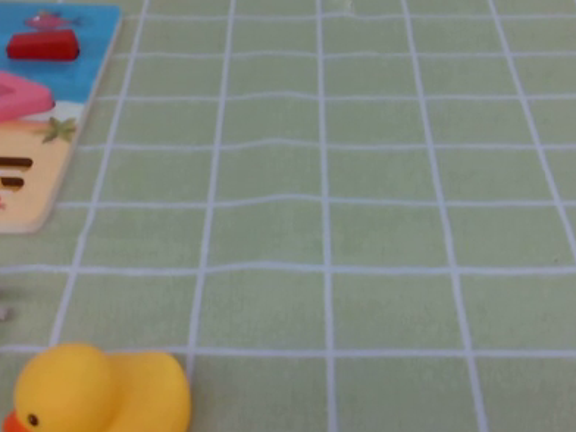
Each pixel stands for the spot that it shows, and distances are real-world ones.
1. how far apart point <128, 68> and point <472, 238>
20.8 cm.
2. Distance of the table at <426, 160> from the lens?
42.1 cm.
3. depth of the board at <59, 144>
42.0 cm.
4. Estimate the camera's range to point <128, 68>.
47.4 cm.
5. Tell me if point <209, 22> is nearer to the camera than 40 cm. Yes or no?
No.
